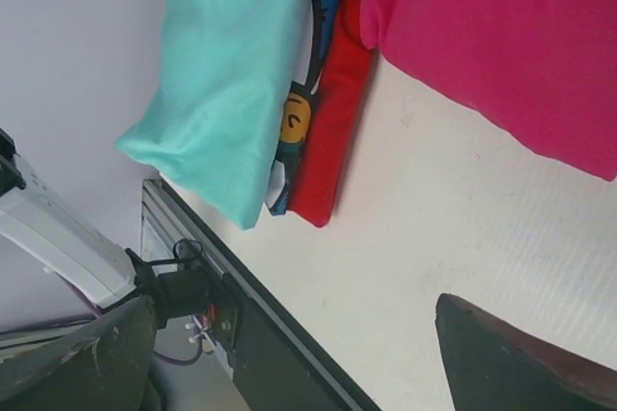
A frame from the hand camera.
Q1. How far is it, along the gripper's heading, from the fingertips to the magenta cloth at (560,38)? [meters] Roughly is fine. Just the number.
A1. 0.14

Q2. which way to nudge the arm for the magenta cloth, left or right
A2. right

